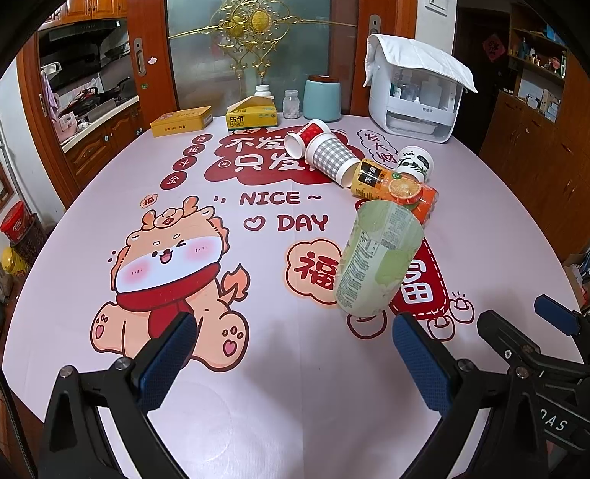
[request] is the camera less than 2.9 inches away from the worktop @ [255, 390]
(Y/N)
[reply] N
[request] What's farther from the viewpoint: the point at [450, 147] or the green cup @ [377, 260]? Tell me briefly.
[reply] Looks like the point at [450, 147].
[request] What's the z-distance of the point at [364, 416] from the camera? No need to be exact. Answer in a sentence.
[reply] That's 6 inches.
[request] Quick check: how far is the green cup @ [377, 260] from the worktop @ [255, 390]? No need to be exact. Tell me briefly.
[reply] roughly 6 inches
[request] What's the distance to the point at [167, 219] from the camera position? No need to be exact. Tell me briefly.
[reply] 13 inches or so.
